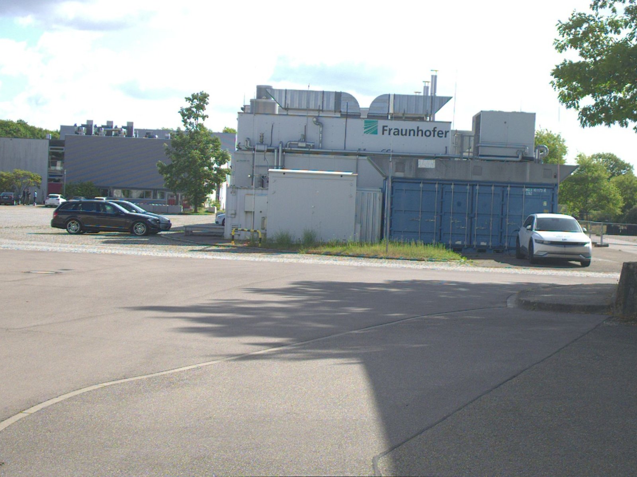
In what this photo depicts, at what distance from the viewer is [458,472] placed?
790cm

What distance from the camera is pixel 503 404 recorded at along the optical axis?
10.7 metres

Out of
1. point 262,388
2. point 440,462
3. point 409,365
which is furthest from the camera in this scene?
point 409,365

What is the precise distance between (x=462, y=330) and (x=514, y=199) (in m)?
31.4

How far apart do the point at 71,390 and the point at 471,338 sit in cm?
635

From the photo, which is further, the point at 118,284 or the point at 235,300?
the point at 118,284

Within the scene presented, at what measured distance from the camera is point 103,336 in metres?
15.3

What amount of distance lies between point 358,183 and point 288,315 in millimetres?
29126

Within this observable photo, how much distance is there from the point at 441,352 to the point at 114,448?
655 centimetres

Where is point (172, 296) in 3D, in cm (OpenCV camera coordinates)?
(-222, 87, 2072)

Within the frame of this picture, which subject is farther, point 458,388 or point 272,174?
point 272,174

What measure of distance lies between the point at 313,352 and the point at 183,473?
22.2ft

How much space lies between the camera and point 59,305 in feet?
60.9

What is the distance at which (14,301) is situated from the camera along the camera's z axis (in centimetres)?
1887

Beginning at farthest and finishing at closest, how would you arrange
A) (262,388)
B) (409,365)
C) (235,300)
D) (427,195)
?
(427,195)
(235,300)
(409,365)
(262,388)

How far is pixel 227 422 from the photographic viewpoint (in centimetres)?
976

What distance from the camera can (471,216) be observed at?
48.4 m

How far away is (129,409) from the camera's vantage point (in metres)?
10.3

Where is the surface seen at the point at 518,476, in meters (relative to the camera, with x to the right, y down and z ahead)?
(1.15, 1.36, 7.82)

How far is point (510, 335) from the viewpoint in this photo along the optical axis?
55.4ft

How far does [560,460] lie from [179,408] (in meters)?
3.26

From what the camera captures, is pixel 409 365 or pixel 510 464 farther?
pixel 409 365

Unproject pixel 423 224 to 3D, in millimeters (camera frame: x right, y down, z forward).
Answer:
(3724, -494, 48459)
